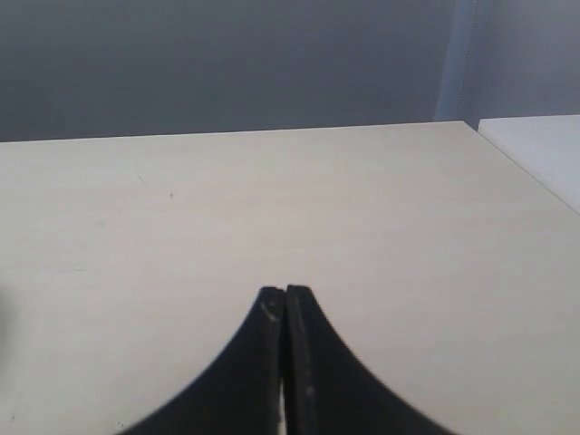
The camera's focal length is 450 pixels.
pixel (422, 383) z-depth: 294 millimetres.
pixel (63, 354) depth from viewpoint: 313 millimetres.
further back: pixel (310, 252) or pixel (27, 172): Pixel (27, 172).
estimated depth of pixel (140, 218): 452 millimetres.
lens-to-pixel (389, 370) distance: 301 millimetres.
